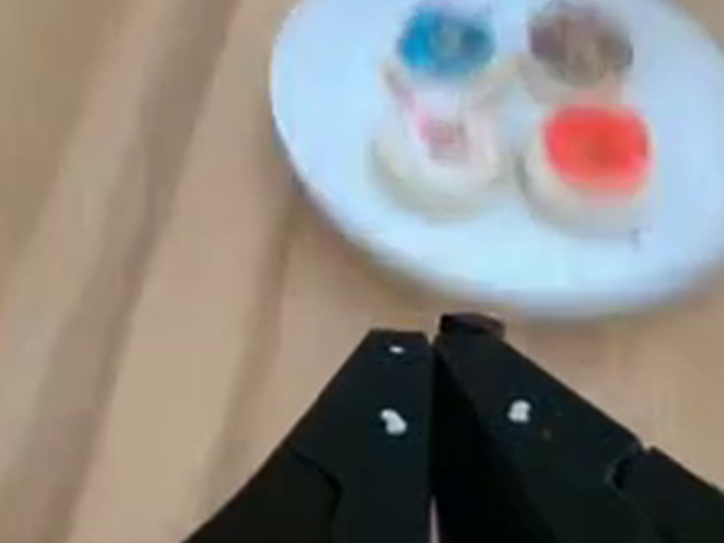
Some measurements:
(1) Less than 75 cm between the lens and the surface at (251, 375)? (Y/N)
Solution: Y
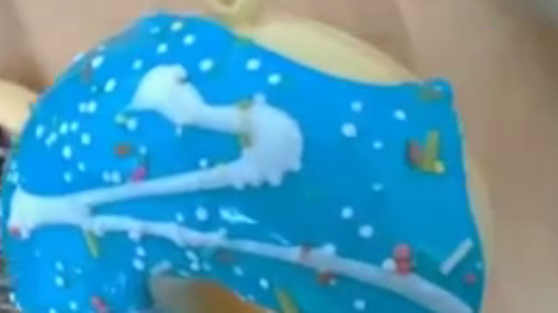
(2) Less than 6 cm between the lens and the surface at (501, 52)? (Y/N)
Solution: N
